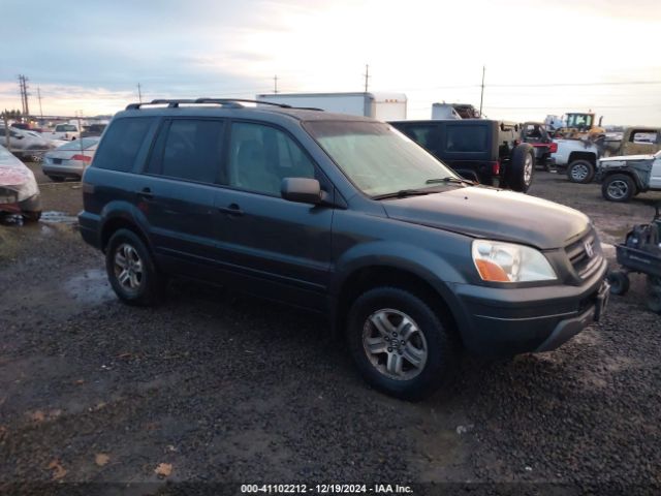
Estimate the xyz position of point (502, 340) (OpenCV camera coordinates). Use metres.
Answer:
(0.99, 0.53, 3.11)

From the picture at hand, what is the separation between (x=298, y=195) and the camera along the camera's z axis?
3561 mm

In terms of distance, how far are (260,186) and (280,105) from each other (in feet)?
3.41

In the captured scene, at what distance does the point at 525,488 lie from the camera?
2736mm

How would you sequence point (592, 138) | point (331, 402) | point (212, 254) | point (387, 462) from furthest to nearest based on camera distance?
1. point (592, 138)
2. point (212, 254)
3. point (331, 402)
4. point (387, 462)

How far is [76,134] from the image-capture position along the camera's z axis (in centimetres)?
3192

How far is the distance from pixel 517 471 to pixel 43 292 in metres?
5.12

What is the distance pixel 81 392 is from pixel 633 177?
14.0 metres

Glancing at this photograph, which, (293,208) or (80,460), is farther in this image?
(293,208)

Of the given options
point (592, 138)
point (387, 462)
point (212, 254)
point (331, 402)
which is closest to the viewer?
point (387, 462)

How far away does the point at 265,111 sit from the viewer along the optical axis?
4293mm

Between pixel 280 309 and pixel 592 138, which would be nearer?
pixel 280 309

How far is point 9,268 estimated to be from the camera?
6.88m

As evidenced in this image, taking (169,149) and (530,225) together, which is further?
(169,149)

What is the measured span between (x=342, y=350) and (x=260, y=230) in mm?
1172

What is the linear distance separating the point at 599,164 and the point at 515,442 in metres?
13.3

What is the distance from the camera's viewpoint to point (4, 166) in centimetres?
917

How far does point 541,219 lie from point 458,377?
4.12ft

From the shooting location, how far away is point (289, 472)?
2.84 m

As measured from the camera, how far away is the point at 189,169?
15.1ft

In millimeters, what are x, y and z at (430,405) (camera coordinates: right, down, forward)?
(645, 1019, 3506)

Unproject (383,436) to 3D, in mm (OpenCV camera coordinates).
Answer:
(310, 1099, 3158)

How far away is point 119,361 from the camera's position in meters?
4.12
